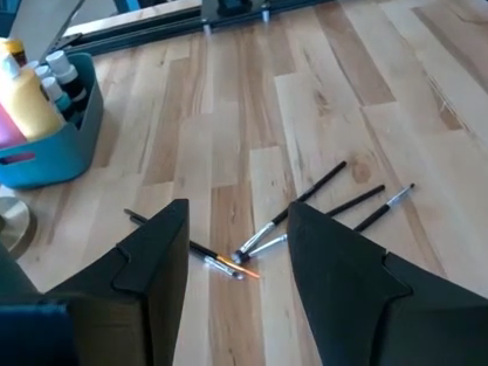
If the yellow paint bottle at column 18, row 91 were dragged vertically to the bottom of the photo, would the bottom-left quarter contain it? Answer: yes
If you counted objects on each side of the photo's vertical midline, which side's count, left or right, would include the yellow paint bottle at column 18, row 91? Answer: left
